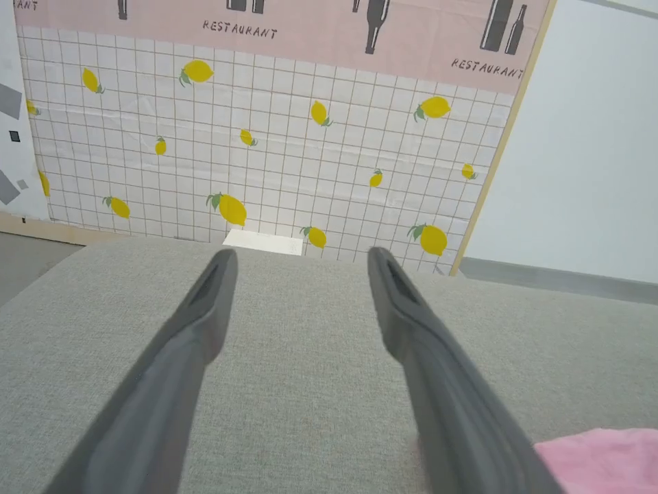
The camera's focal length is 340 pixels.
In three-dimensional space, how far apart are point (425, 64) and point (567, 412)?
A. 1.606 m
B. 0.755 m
B
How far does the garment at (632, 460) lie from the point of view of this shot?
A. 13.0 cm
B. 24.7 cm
B
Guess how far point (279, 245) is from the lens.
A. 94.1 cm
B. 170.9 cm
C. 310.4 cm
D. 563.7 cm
A
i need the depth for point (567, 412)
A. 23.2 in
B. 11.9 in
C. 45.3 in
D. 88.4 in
B
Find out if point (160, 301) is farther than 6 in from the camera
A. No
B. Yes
B
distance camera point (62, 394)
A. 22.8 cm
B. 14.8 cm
A
